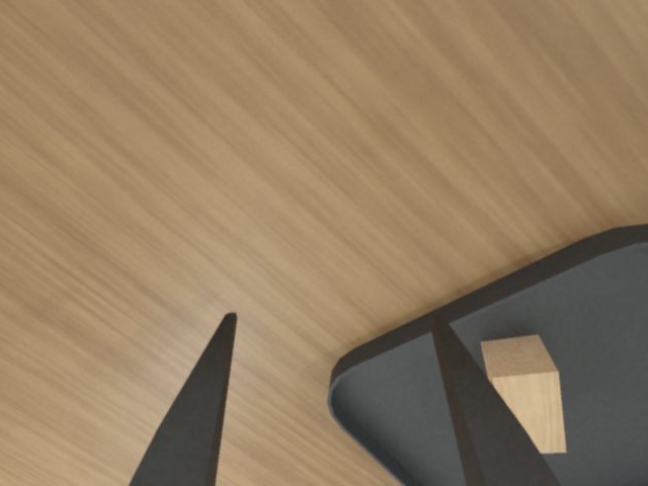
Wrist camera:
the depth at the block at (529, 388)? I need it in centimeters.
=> 18.4 centimeters.
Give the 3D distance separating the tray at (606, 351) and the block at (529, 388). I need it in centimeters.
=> 5.2 centimeters.
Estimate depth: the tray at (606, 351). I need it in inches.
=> 7.8 inches.
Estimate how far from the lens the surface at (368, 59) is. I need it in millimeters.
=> 149 millimeters.
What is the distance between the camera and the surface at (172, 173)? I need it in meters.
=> 0.186 meters.
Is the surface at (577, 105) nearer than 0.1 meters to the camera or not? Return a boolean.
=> False
